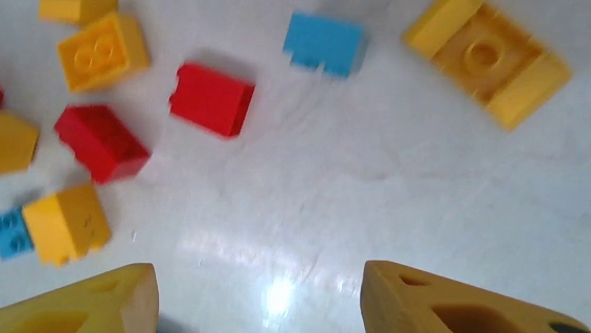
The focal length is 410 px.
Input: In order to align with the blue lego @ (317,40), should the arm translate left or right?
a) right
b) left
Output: a
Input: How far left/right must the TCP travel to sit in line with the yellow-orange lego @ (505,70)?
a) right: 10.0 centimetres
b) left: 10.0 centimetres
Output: a
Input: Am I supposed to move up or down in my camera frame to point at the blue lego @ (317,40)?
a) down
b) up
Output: b
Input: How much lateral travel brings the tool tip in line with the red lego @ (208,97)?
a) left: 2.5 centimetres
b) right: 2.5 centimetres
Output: a
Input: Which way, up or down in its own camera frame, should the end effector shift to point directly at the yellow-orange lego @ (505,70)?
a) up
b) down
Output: a
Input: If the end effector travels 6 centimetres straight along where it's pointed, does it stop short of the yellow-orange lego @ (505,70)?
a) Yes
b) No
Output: a
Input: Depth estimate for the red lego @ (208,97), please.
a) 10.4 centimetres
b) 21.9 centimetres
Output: b
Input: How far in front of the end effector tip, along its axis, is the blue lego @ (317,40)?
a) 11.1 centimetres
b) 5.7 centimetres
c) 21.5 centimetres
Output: a
